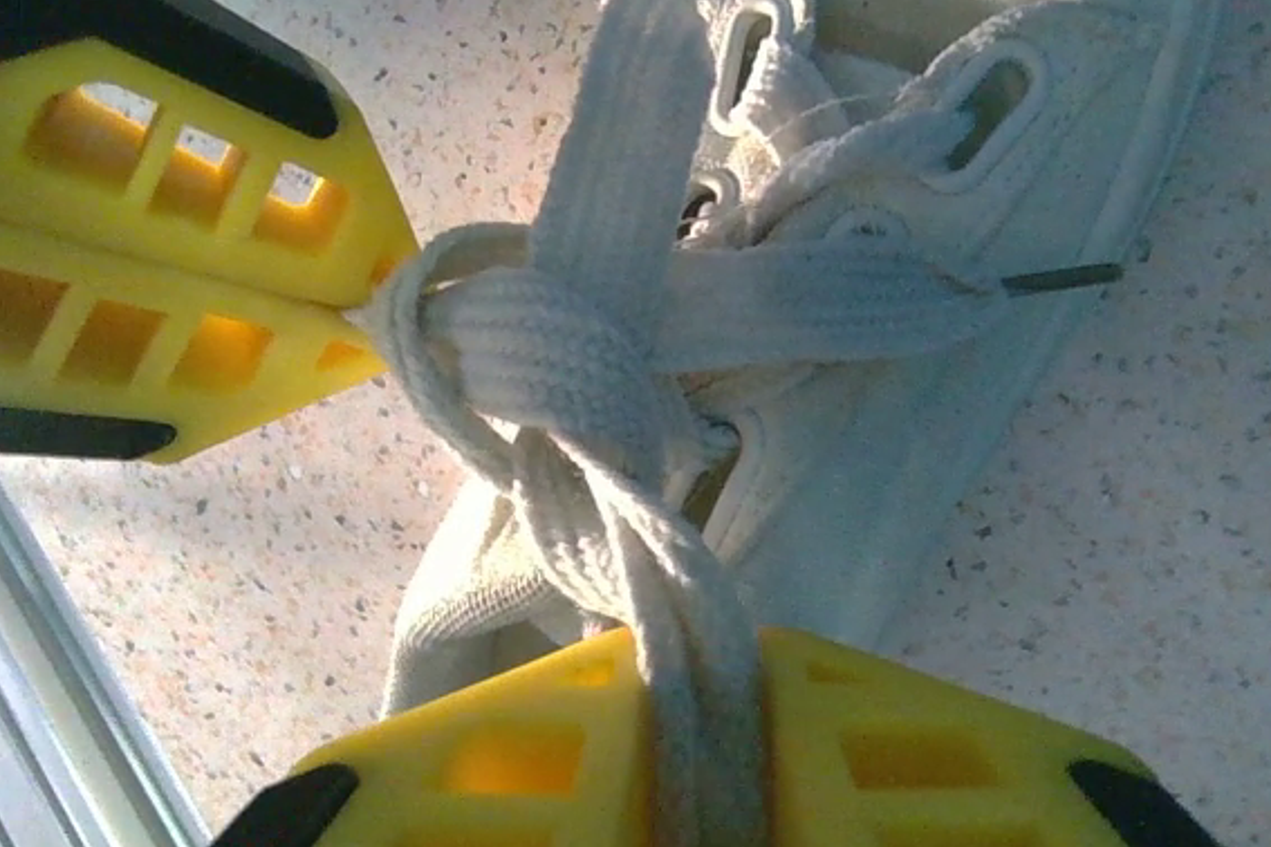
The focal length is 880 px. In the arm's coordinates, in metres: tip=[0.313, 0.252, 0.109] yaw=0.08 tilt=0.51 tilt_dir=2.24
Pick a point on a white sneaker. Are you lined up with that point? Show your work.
White sneaker: at (938, 10)
Spot straight below the gripper: (706, 671)
Offset right in the image ≈ 0.022 m
Offset up in the image ≈ 0.083 m
Image right, in the arm's axes = (cos(yaw), sin(yaw)) = (cos(0.08), sin(0.08)) = (0.997, 0.080)
Image up, in the arm's axes = (-sin(yaw), cos(yaw)) = (-0.080, 0.997)
Move = offset right × image right + offset up × image up = 0.022 × (0.997, 0.080) + 0.083 × (-0.080, 0.997) = (0.015, 0.085) m
New position = tip + move = (0.313, 0.252) + (0.015, 0.085) = (0.328, 0.337) m
Distance to move = √(0.015² + 0.085²) = 0.086 m
Lined up (within 0.02 m)? 0.086 ≥ 0.02, so no
